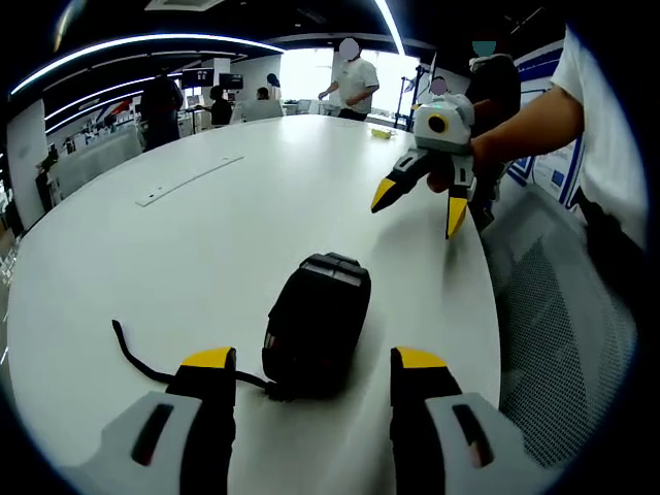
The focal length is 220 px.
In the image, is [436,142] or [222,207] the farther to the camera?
[222,207]

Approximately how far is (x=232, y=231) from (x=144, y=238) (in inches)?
5.54

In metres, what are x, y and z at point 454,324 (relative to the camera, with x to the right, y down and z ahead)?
(0.133, 0.074, 0.183)

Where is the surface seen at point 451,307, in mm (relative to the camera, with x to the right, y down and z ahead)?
(138, 60, 199)

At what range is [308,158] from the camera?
0.530 m

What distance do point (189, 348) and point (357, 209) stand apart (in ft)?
0.960

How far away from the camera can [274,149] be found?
0.591 metres

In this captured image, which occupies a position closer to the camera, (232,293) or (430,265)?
(232,293)

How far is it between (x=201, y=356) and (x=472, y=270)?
315 millimetres

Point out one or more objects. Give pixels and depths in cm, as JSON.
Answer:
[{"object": "tape measure", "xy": [315, 323], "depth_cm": 9.7}]

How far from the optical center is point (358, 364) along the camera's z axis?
0.152 m

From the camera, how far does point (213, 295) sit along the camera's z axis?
0.608 feet

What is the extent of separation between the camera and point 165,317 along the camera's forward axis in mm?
156

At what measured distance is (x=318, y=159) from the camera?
20.97 inches

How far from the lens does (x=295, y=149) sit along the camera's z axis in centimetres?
60.0

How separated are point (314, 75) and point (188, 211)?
6215 millimetres

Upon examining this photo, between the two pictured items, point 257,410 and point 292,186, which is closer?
point 257,410

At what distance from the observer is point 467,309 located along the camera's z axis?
0.648ft
